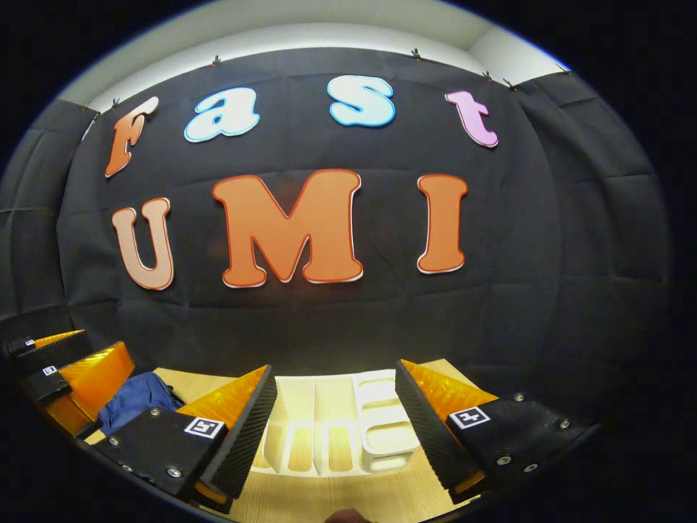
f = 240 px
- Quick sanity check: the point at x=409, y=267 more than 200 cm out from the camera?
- No
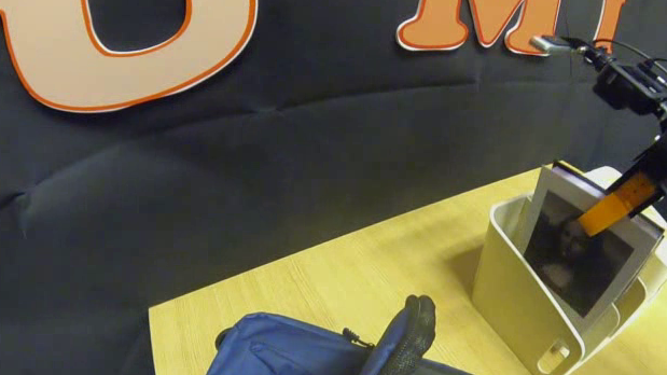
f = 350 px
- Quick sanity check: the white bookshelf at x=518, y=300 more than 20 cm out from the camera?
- Yes
